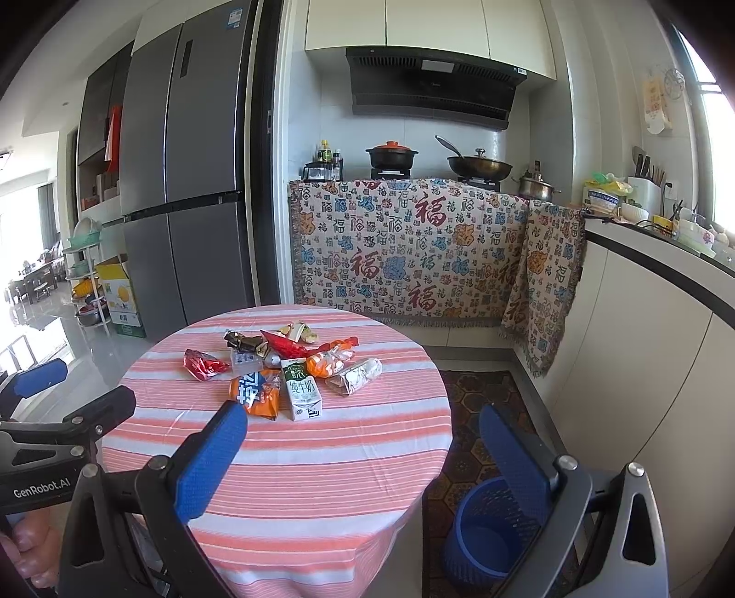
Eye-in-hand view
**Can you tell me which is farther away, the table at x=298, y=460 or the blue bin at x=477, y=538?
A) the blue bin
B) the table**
A

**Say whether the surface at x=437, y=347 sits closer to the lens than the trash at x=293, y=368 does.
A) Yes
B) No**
B

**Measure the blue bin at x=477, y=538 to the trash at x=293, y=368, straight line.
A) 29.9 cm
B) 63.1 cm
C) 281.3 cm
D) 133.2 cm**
B

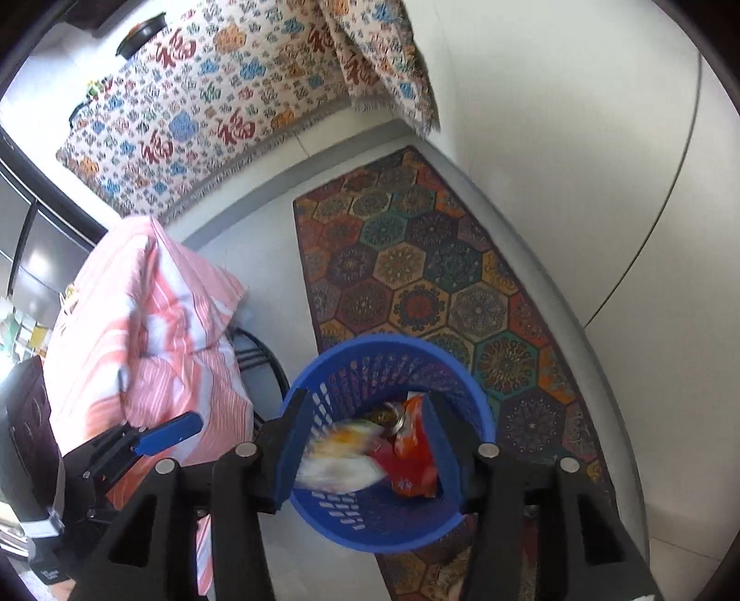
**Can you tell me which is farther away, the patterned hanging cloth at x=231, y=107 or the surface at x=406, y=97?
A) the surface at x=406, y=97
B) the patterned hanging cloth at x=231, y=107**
B

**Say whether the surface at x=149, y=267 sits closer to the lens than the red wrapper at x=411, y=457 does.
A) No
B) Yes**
B

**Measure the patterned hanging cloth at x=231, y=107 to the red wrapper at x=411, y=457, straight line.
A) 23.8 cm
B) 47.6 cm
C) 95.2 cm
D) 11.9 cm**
C

